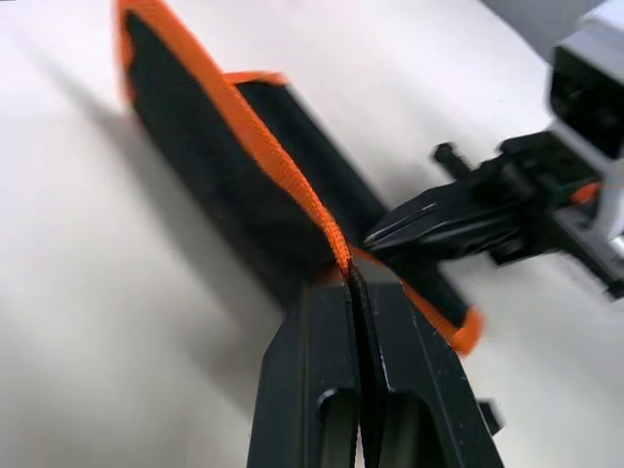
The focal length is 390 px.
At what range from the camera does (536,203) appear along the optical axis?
16.4 cm

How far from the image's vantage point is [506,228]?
0.564ft

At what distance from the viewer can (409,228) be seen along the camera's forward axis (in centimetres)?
16.1

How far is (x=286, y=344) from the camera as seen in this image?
0.066 metres

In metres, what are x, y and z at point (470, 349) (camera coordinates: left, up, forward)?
(-0.064, -0.046, 0.151)

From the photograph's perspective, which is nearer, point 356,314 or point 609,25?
point 356,314

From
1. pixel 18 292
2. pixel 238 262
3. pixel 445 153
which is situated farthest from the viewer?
pixel 445 153

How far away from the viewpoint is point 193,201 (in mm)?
151

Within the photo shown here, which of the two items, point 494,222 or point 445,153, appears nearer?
point 494,222

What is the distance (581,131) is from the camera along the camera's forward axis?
0.155 metres

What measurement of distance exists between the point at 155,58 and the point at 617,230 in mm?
184

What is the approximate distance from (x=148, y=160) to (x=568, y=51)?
0.532ft

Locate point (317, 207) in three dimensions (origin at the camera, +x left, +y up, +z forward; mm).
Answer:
(-2, 7, 96)

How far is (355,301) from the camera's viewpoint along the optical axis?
0.075 m

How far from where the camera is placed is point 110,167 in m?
0.143

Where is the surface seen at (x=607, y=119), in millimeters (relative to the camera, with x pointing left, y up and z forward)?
(-110, 42, 140)

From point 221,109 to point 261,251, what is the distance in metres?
0.049

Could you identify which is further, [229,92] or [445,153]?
[445,153]

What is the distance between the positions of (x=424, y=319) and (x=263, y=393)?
1.21 inches

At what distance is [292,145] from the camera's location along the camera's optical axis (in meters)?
0.175

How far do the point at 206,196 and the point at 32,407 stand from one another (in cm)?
8.0

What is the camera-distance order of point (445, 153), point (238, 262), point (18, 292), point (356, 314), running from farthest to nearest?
1. point (445, 153)
2. point (238, 262)
3. point (18, 292)
4. point (356, 314)

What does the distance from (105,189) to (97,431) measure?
80 mm
